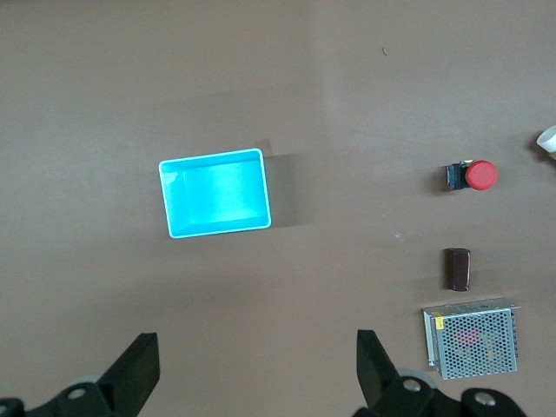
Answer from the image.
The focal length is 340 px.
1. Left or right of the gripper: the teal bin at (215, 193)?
I'd say left.
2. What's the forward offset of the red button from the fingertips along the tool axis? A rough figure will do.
About 28 centimetres, forward only.
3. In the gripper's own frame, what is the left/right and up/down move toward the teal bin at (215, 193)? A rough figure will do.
It's 9 centimetres left and 6 centimetres up.
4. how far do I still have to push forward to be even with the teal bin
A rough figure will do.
37 centimetres along the approach axis.
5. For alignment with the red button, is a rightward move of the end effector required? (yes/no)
yes
